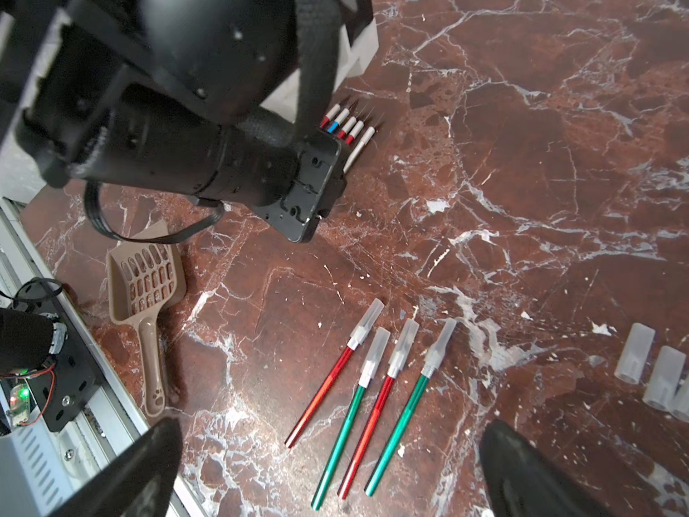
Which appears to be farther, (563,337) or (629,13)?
(629,13)

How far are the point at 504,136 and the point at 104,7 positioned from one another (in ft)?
1.088

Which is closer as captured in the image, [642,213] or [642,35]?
[642,213]

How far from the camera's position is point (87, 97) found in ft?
0.327

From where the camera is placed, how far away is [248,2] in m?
0.082

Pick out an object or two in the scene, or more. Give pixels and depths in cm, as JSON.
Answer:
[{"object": "translucent protective cap", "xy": [373, 312], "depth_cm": 27.8}]

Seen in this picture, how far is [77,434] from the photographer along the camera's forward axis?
308mm

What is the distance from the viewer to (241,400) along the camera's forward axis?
286 millimetres

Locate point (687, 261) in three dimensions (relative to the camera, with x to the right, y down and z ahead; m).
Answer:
(0.260, 0.002, 0.248)

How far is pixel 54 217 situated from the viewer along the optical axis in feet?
1.450

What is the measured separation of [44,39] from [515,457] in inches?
6.34

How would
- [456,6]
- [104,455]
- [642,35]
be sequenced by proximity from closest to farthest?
[104,455] < [642,35] < [456,6]

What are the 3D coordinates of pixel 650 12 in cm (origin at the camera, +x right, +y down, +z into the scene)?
(30.7, -23.1, 32.6)

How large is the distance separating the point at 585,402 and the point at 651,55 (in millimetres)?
314

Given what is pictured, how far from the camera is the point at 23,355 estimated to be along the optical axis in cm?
31.3

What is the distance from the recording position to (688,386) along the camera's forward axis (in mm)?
218

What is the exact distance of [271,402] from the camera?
0.917 ft

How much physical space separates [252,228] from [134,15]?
272mm
